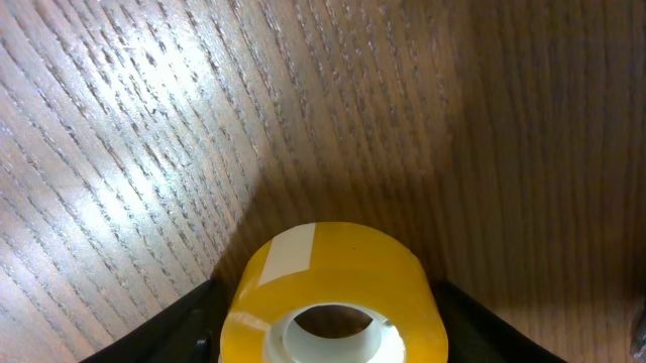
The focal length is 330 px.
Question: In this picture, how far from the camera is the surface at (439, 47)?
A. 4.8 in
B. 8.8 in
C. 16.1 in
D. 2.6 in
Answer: D.

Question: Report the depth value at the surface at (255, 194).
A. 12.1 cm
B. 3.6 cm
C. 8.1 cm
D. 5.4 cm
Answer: C.

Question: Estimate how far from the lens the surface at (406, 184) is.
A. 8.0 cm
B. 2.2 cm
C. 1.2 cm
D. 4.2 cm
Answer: A.

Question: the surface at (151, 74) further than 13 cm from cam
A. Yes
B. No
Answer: B.

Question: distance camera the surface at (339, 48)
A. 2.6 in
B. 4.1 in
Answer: A.

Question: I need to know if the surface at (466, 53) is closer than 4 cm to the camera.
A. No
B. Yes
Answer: A.

